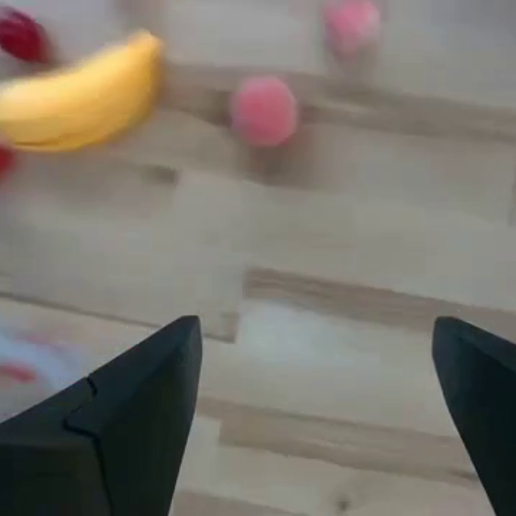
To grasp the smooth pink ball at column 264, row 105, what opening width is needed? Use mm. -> 32 millimeters
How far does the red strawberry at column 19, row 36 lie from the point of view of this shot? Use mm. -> 231 millimeters
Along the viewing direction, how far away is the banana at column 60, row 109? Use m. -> 0.222 meters
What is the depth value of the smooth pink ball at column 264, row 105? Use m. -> 0.220 meters
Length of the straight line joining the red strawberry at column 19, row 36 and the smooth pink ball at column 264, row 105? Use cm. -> 12.9 centimeters
